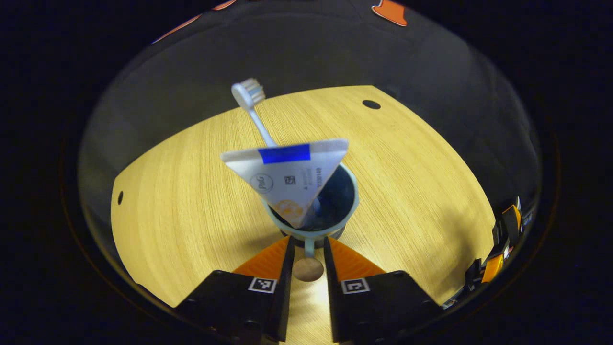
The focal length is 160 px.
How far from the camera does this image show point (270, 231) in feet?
0.74

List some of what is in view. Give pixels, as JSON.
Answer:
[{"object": "toothpaste", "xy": [287, 180]}, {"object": "coaster", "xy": [339, 233]}, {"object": "wooden desktop", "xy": [182, 201]}, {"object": "toothbrush", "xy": [245, 97]}]

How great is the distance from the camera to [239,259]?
199mm
